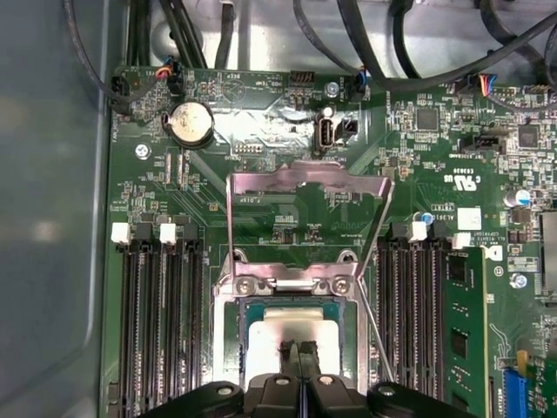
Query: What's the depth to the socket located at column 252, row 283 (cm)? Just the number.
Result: 16.4
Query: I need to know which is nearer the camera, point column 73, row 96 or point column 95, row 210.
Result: point column 73, row 96
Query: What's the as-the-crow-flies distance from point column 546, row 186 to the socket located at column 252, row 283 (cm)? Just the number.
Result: 16.7
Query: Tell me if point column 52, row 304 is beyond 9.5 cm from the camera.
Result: yes
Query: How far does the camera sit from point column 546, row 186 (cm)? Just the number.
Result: 18.6
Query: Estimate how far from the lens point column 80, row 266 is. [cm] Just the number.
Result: 14.6
